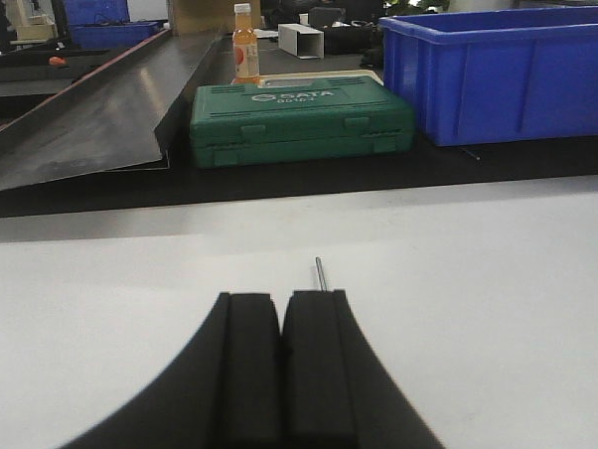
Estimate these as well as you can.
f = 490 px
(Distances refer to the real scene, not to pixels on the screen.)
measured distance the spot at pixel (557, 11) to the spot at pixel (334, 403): 115.9 centimetres
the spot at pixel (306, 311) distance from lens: 10.6 centimetres
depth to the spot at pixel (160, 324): 46.9 centimetres
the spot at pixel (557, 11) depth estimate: 100.7 centimetres
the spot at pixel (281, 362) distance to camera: 9.2 centimetres
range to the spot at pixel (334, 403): 7.9 centimetres
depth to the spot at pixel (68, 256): 58.8 centimetres
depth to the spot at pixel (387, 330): 45.5 centimetres
